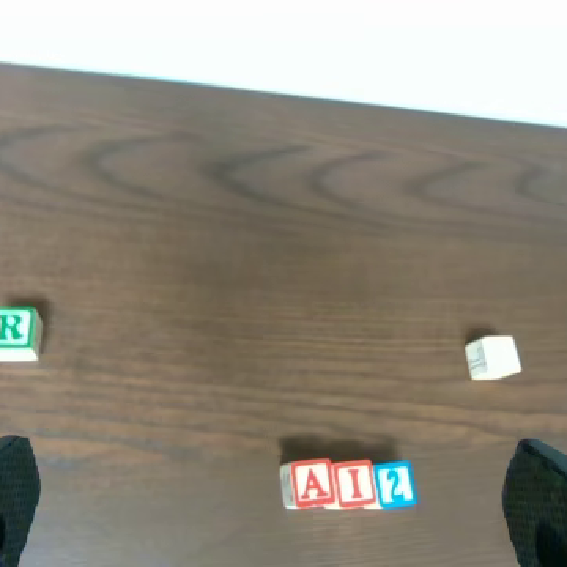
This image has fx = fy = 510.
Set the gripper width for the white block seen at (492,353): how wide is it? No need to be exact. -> roughly 4cm
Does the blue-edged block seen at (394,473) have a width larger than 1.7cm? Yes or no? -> yes
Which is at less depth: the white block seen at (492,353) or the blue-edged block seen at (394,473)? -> the blue-edged block
